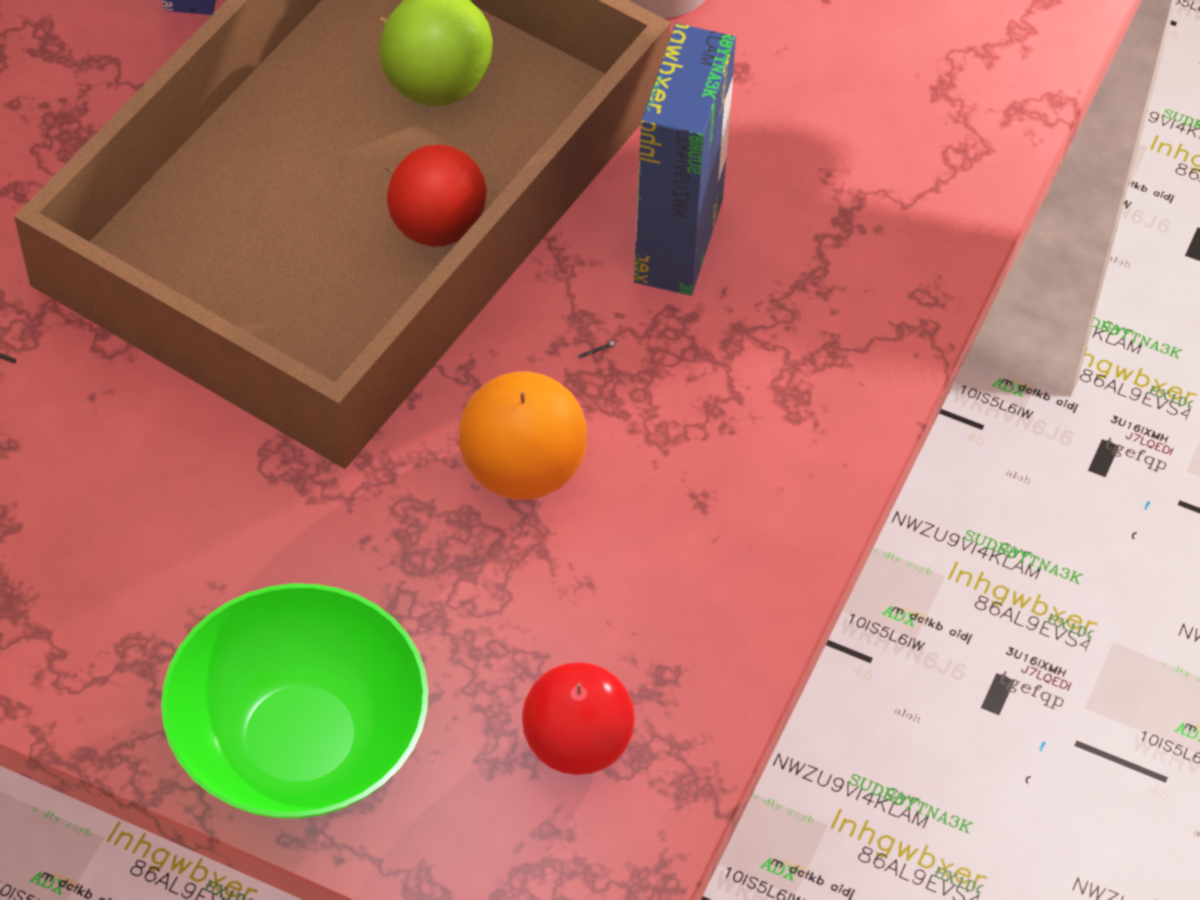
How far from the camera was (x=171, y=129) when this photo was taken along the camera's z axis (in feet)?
6.828

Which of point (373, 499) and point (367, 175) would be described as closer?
point (373, 499)

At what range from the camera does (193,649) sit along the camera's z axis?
184.1cm

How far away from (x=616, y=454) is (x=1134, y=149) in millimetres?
710

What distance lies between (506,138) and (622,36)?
0.106 meters

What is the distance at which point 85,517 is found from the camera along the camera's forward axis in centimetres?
194.1

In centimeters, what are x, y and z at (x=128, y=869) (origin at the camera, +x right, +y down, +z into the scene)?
(-38.5, 34.3, 250.3)

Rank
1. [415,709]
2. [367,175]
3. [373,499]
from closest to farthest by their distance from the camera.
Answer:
[415,709] < [373,499] < [367,175]

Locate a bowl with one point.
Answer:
(294, 700)

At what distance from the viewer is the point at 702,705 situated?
187.4 cm

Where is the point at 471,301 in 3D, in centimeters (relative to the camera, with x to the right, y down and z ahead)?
(-8.4, -9.8, 201.3)

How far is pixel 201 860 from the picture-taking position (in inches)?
98.76

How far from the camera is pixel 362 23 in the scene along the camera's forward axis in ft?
7.119

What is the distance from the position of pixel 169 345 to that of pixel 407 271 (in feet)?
0.564

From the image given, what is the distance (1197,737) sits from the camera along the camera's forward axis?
2588 mm

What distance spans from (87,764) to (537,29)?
2.084 feet

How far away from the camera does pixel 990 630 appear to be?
8.668ft

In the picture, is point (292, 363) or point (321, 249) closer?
point (292, 363)
